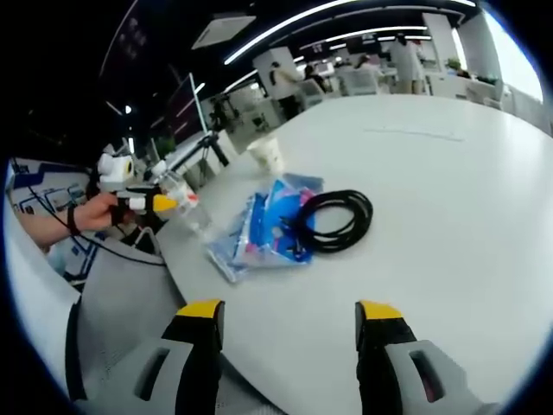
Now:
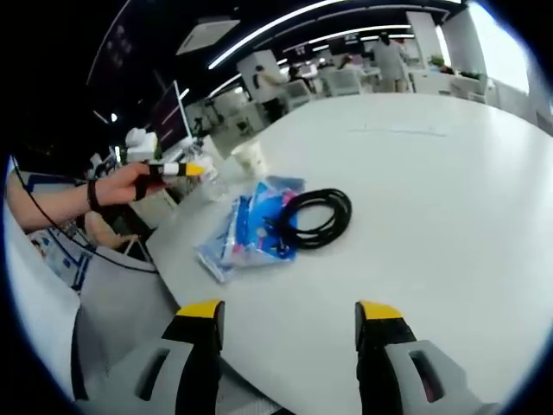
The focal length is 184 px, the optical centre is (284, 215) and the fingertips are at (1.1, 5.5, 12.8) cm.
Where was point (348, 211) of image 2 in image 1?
[369, 215]
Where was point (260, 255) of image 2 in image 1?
[275, 257]
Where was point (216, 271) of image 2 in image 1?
[227, 270]
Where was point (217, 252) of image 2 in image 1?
[229, 250]
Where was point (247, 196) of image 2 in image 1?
[263, 194]
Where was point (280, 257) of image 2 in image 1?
[296, 260]
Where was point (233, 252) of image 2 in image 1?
[246, 251]
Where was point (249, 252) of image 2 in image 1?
[263, 252]
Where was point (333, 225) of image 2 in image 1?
[352, 228]
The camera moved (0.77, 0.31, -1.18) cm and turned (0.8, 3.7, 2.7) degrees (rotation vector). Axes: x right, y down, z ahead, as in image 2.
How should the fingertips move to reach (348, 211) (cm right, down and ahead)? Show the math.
In image 1: (369, 215)
Lens distortion: small
Corrected for the turn = (369, 215) rotated by (-0.8, -3.7, -2.7) degrees = (355, 214)
Shift in x = 355 - 348 = 7 px, too small to triangulate
Depth ≈ 23.8 cm
Right of the camera ≈ 8.7 cm
Down from the camera ≈ -0.6 cm
Offset = (right, down, depth) - fingertips = (8.7, -0.6, 23.8) - (1.1, 5.5, 12.8) = (7.6, -6.1, 11.0) cm
Between the fingers? no
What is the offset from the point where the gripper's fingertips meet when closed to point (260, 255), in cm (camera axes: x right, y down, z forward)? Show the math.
In image 1: (275, 257)
Lens distortion: small
Corrected for the turn = (275, 257) rotated by (-0.8, -3.7, -2.7) degrees = (265, 261)
Shift in y = 261 - 255 = 6 px, too small to triangulate
Depth ≈ 21.6 cm
Right of the camera ≈ -2.9 cm
Down from the camera ≈ 4.9 cm
Offset = (right, down, depth) - fingertips = (-2.9, 4.9, 21.6) - (1.1, 5.5, 12.8) = (-4.0, -0.6, 8.8) cm
Between the fingers? no
